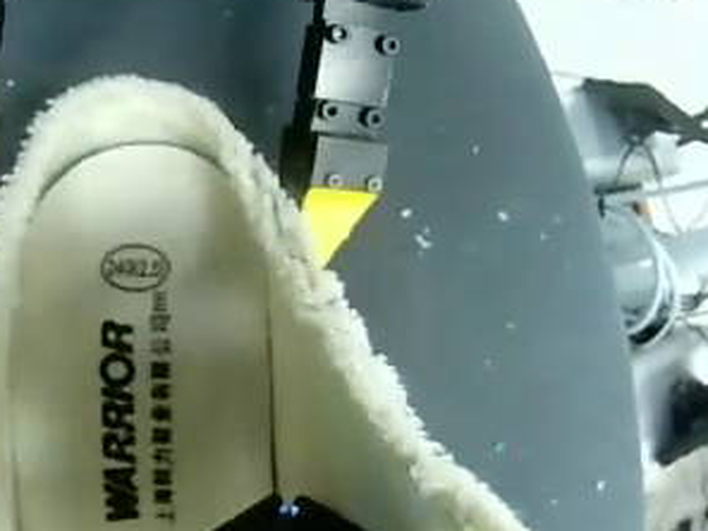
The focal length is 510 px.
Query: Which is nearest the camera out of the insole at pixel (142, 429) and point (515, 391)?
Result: The insole at pixel (142, 429).
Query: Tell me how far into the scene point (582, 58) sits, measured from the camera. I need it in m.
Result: 1.491 m.
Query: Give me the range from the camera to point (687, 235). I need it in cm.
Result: 83.5 cm.
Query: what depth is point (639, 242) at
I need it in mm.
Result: 833 mm.
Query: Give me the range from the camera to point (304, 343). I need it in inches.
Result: 4.3 in.
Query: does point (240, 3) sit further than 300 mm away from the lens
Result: No.
